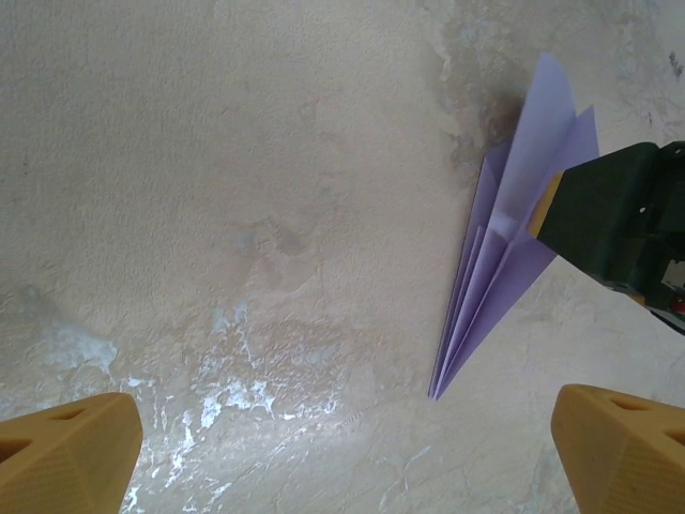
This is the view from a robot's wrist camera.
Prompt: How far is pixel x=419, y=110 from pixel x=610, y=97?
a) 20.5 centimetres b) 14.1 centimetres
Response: a

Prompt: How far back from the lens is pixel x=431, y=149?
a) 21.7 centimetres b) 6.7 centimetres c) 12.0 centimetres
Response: a

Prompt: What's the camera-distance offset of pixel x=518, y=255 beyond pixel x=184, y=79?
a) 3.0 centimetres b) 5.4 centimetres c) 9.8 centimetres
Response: c

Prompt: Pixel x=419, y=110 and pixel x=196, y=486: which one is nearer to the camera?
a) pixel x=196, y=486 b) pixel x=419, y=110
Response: a

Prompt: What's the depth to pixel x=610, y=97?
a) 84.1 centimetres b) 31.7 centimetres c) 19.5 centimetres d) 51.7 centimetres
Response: b

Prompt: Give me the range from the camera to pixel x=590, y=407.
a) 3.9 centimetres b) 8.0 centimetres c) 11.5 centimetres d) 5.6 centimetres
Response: b

